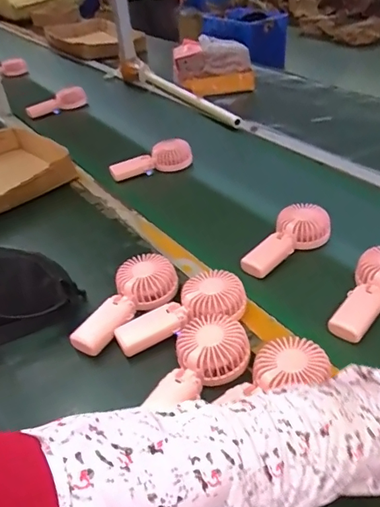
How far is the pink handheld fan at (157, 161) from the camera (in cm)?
103.7
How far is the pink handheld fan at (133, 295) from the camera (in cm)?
65.7
